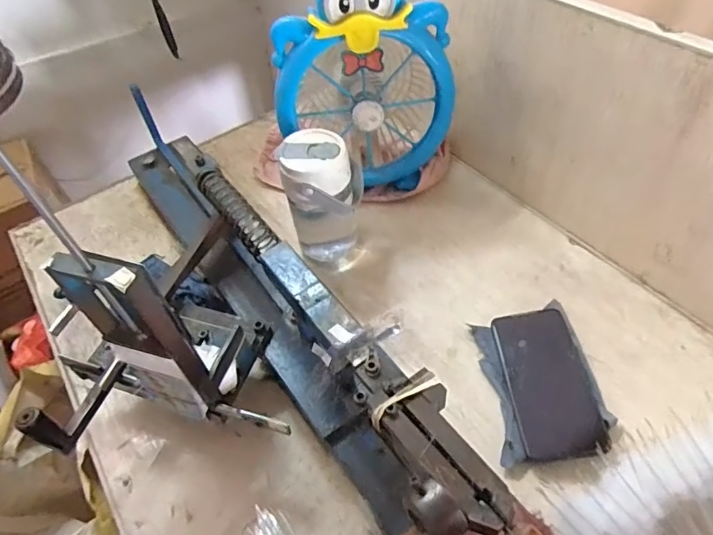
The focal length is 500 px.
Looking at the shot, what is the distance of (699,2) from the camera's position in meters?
2.13

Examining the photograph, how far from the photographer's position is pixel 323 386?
49.7 centimetres

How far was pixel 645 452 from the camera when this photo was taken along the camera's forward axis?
0.44m

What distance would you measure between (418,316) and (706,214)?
31.4 centimetres

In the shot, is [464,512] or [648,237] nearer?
[464,512]

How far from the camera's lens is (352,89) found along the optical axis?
2.239 feet

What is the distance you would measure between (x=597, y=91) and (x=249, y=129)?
1.811 ft

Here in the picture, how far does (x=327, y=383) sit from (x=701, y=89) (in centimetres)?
43.8

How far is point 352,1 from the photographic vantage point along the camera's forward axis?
0.55 metres

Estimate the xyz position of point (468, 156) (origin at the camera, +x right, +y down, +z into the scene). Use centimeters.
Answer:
(16.9, -16.7, 75.7)

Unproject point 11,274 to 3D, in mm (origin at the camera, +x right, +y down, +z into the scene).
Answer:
(-716, 15, 1048)

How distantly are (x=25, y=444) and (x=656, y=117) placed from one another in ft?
2.57

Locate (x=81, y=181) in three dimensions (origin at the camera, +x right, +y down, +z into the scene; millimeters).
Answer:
(-643, -202, 1179)

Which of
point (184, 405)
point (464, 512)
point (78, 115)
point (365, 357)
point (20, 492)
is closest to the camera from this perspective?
point (464, 512)

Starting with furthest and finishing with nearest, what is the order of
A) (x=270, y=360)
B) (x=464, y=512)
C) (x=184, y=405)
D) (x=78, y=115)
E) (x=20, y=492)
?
(x=78, y=115), (x=20, y=492), (x=270, y=360), (x=184, y=405), (x=464, y=512)

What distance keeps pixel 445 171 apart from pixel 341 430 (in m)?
0.44

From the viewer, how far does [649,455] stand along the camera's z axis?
44.2 cm

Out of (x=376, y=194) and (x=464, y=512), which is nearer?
(x=464, y=512)

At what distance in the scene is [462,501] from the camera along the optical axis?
314mm

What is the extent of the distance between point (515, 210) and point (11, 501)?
736 mm

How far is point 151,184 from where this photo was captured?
29.93 inches

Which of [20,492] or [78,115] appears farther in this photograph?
[78,115]

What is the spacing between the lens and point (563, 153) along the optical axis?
0.62 metres
